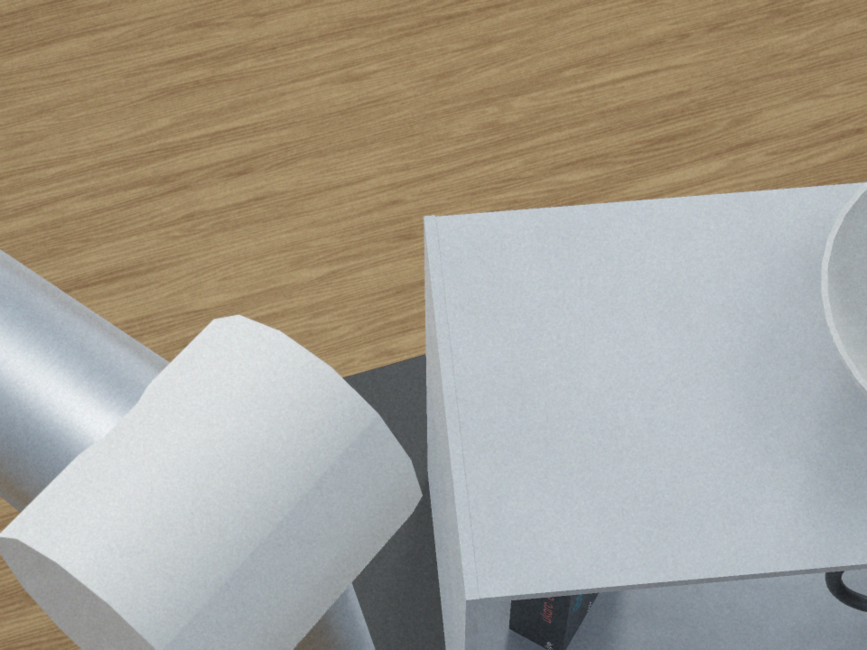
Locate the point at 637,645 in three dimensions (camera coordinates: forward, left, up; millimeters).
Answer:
(1122, -127, -199)

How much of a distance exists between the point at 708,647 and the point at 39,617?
1042 millimetres

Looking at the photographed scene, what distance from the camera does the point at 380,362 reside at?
2.13 meters

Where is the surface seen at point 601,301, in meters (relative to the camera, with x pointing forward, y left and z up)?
(0.910, -0.084, 0.012)

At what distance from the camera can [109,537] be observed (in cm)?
58.3

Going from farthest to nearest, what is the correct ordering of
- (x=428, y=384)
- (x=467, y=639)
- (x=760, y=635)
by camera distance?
1. (x=760, y=635)
2. (x=428, y=384)
3. (x=467, y=639)

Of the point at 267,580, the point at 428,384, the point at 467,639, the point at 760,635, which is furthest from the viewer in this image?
the point at 760,635

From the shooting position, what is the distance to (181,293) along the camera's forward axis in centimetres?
218.0

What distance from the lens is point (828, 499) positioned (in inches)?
33.54

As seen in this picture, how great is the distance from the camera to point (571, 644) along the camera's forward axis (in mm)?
1122

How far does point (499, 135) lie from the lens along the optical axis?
7.551 ft

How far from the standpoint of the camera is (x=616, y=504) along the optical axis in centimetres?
85.1

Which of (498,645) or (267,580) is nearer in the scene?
(267,580)

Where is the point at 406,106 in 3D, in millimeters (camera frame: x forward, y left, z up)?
(2326, 34, 281)

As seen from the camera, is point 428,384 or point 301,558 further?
point 428,384

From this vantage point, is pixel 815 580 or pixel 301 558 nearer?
pixel 301 558

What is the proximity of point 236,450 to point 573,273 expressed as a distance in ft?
1.16

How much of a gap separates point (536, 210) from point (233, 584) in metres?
0.40

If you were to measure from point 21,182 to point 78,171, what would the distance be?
0.236 feet

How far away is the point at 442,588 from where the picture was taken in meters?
1.11

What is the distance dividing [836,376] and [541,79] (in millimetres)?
1503

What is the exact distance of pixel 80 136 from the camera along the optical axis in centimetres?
230.4

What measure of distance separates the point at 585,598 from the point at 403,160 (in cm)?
125.1
